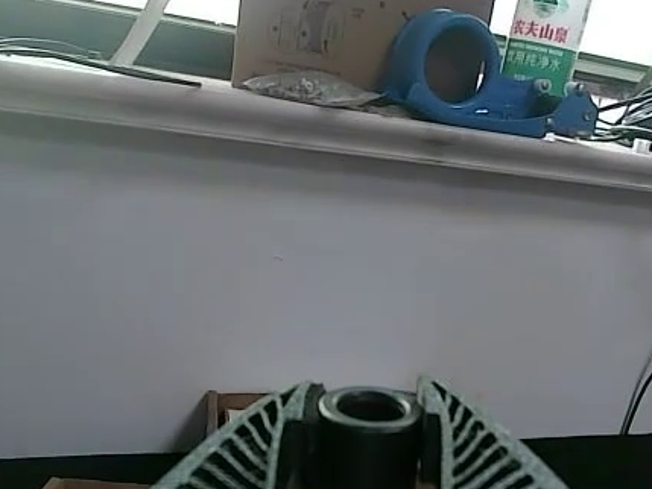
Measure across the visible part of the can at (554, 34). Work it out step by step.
Physical size ≈ 5.6 cm
Endpoints: (512, 24), (581, 41)
Apparent size = sqrt((581 - 512)^2 + (41 - 24)^2) = 71 px
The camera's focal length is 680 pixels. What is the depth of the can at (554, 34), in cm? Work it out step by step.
Distance from the camera = focal length * physical size / apparent size = 680 * 5.6 / 71 = 53.6 cm
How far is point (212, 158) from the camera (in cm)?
46.5
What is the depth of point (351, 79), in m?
0.486
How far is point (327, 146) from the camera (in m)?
0.447
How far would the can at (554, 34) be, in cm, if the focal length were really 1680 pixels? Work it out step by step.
Distance from the camera = focal length * physical size / apparent size = 1680 * 5.6 / 71 = 132.5 cm
